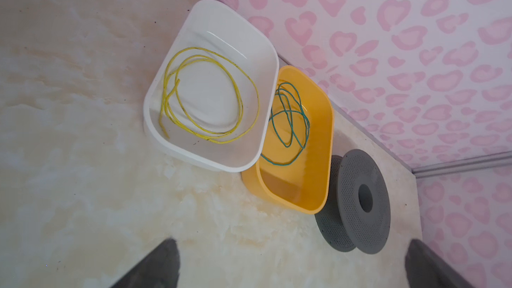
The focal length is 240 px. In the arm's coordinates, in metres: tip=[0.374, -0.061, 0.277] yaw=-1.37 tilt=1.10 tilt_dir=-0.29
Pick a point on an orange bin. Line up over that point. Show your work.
Orange bin: at (295, 185)
Spot straight below the gripper: (128, 245)
Gap right in the image ≈ 0.260 m
Gap up in the image ≈ 0.092 m
Image right, in the arm's axes = (cos(yaw), sin(yaw)) = (cos(-1.37), sin(-1.37)) = (0.199, -0.980)
Image up, in the arm's axes = (-sin(yaw), cos(yaw)) = (0.980, 0.199)
Move = gap right · image right + gap up · image up = 0.260 · (0.199, -0.980) + 0.092 · (0.980, 0.199) = (0.142, -0.236) m
New position = tip + move = (0.374, -0.061) + (0.142, -0.236) = (0.516, -0.297) m
Length of the move = √(0.142² + (-0.236)²) = 0.275 m
Lined up already (within 0.02 m)? 0.275 ≥ 0.02, so no
